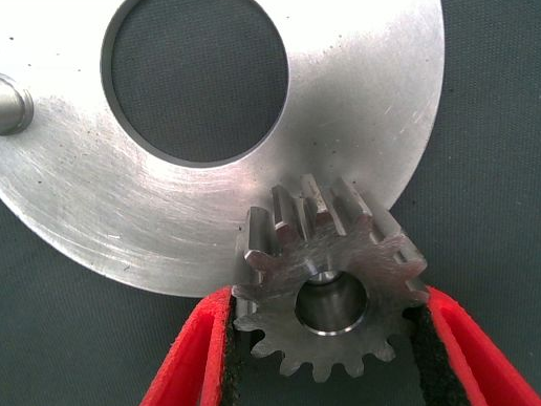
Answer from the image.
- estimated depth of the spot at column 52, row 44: 10.7 centimetres
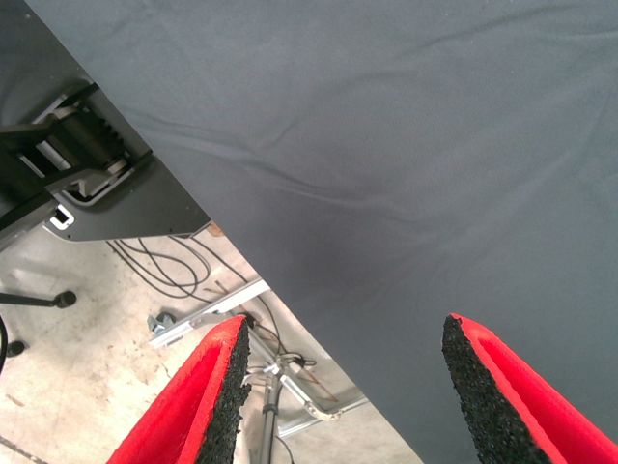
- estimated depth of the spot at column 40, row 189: 50.5 centimetres
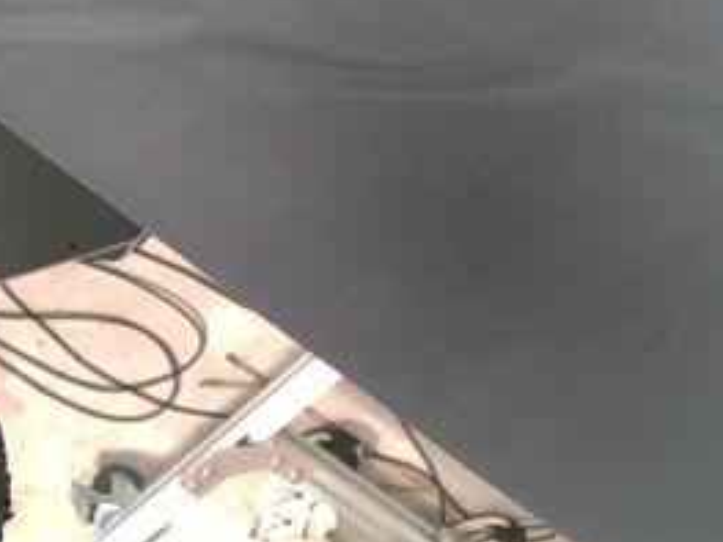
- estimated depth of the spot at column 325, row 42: 26.8 centimetres
